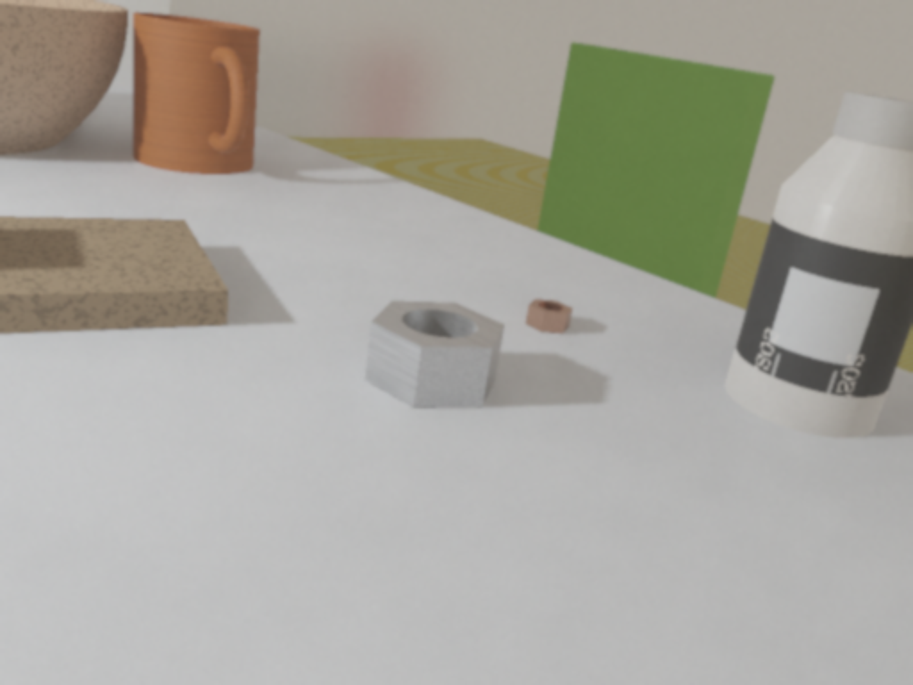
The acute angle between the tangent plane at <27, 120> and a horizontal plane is 53°.
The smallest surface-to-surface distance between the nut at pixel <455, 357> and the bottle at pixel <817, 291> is 9 cm.
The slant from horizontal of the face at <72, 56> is 77°.
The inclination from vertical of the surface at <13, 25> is 4°.
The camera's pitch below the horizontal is 22°.
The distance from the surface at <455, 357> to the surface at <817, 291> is 12 cm.
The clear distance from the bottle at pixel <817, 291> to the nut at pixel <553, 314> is 6 cm.
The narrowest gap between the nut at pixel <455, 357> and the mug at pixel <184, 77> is 24 cm.
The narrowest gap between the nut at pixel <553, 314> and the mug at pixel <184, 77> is 22 cm.
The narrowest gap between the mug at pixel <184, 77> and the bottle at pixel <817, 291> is 30 cm.
